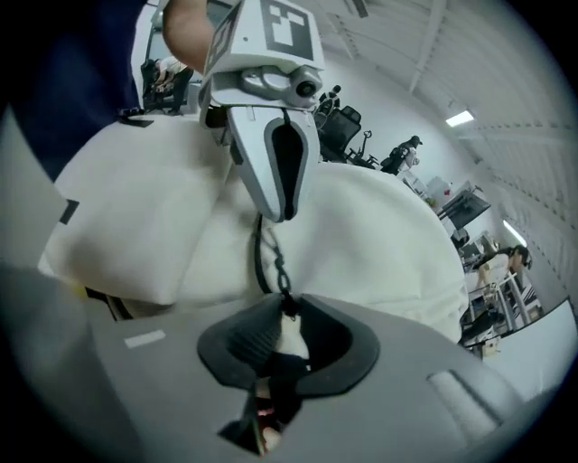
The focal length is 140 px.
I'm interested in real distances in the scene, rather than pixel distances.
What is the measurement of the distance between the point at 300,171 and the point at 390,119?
459.6 cm

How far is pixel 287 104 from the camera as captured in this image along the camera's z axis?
0.330 feet

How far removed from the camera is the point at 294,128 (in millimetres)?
114

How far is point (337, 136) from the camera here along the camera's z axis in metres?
1.862

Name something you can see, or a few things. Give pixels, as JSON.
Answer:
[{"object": "black zipper cord", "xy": [277, 261]}]

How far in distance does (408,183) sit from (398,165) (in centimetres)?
65.6

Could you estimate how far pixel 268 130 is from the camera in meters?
0.099

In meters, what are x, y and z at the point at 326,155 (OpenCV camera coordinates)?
(0.492, -1.035, 1.772)

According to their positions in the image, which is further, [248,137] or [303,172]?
[303,172]

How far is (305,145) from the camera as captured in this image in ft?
0.399

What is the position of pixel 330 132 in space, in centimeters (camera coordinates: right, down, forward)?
(59.9, -149.7, 184.0)

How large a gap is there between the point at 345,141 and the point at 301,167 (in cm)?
237.2

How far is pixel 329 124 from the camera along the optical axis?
1772 mm

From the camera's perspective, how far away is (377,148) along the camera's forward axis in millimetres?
3177

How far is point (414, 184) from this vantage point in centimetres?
250.2

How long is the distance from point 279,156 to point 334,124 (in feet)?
7.681
